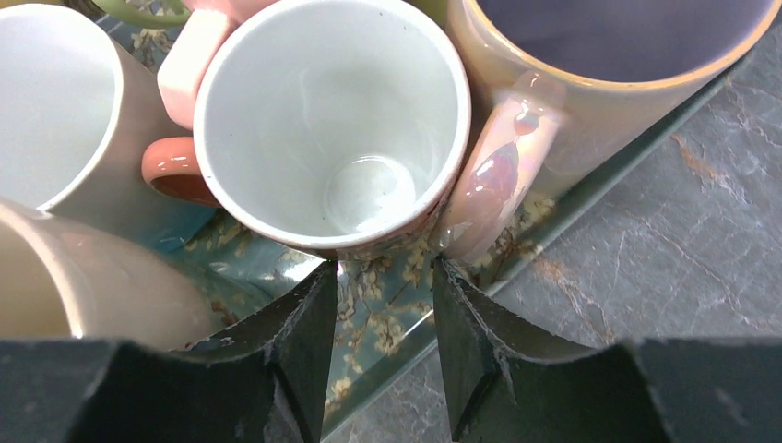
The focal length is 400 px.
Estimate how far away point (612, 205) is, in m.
0.211
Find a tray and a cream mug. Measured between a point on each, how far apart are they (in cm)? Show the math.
Tray: pixel (384, 334), depth ≈ 20.0 cm
Cream mug: pixel (324, 148), depth ≈ 17.0 cm
Gap across the image ≈ 9.1 cm
Depth gap = 20.0 − 17.0 = 3.0 cm
Distance = √(gap across the image² + depth gap²) = √(9.1² + 3.0²) = 9.6 cm
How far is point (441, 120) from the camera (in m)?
0.129
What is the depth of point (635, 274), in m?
0.202
